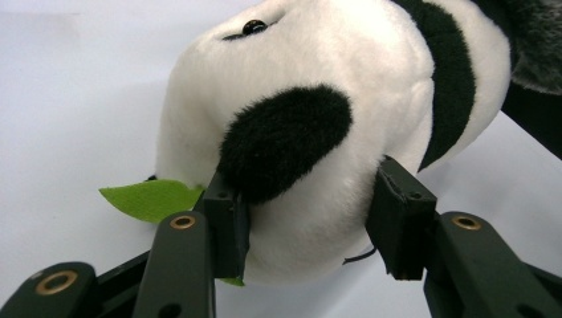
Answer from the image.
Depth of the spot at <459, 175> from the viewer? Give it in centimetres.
about 28.9 centimetres
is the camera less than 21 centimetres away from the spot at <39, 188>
yes
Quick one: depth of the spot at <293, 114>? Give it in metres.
about 0.079 metres
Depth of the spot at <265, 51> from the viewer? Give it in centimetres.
about 10.0 centimetres
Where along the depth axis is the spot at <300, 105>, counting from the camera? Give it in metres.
about 0.079 metres
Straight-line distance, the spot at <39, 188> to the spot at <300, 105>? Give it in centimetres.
about 15.1 centimetres
